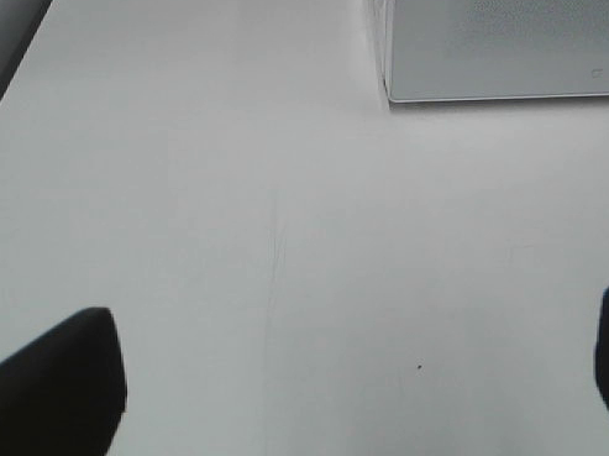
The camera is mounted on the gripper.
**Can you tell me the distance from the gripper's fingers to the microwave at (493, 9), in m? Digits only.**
0.400

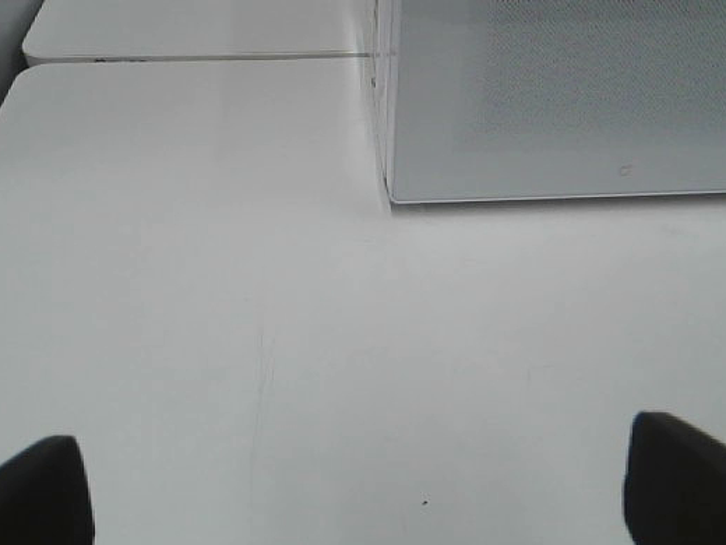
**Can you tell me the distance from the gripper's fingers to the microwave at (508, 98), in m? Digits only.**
0.400

